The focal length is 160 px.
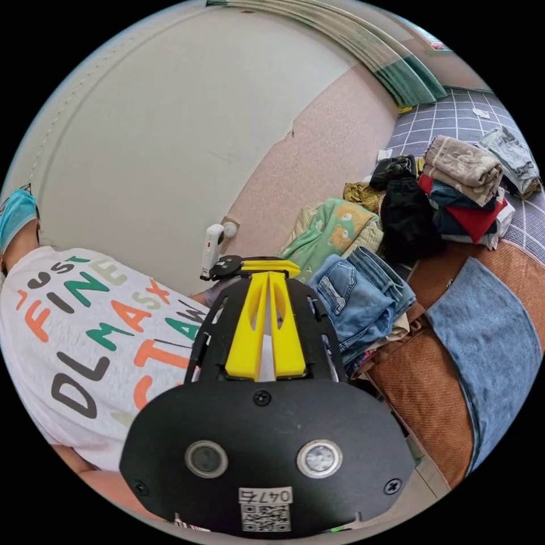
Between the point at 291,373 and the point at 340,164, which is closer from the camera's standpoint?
the point at 291,373

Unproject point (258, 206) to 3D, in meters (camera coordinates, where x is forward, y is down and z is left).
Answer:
(0.752, -0.348, 0.085)

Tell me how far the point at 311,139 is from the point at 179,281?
1067mm

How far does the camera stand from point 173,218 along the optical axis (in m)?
0.660

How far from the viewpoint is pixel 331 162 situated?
75.2cm

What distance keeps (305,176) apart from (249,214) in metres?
0.367

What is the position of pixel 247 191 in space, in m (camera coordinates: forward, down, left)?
(0.709, -0.414, 0.133)

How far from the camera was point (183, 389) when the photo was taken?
44mm

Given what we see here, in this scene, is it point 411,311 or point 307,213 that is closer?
point 411,311

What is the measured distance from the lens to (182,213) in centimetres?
66.5

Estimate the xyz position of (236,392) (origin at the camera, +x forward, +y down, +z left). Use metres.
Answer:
(0.046, 0.040, 0.013)

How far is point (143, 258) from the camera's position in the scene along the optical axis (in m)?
0.677

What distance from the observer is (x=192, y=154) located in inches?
22.23

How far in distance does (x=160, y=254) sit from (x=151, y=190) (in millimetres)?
328

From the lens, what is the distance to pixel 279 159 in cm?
68.5

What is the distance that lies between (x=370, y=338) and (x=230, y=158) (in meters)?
0.893

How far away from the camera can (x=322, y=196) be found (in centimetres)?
81.7

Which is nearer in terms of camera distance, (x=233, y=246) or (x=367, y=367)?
(x=367, y=367)

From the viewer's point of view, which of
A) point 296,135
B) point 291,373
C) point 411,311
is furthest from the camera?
point 296,135

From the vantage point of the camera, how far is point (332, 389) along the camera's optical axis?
46mm

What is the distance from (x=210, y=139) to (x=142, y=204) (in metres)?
0.458

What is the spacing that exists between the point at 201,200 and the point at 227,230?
198 mm

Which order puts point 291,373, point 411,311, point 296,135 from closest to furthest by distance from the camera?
point 291,373, point 411,311, point 296,135
